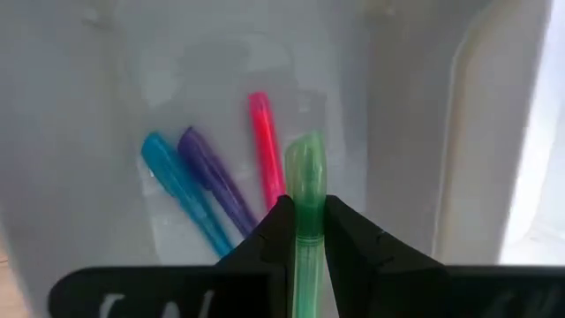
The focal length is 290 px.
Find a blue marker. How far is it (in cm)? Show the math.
Pixel: (163, 162)
Opposite edges: (178, 200), (199, 186)
Size in pixels = sqrt((199 - 178)**2 + (200 - 186)**2) = 25 px
Actual size ~ 1.3 cm
Depth = focal length * actual size / size in pixels = 290 * 1.3 / 25 = 15.1 cm
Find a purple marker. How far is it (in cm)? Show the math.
Pixel: (208, 171)
Opposite edges: (207, 189), (228, 174)
Size in pixels = sqrt((228 - 207)**2 + (189 - 174)**2) = 26 px
Actual size ~ 1.3 cm
Depth = focal length * actual size / size in pixels = 290 * 1.3 / 26 = 14.5 cm
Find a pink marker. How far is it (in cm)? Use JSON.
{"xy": [259, 104], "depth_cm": 14.5}
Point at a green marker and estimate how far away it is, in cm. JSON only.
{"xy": [309, 273], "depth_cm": 10.2}
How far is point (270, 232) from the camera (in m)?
0.074
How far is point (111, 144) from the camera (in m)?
0.137
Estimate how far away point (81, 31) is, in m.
0.121
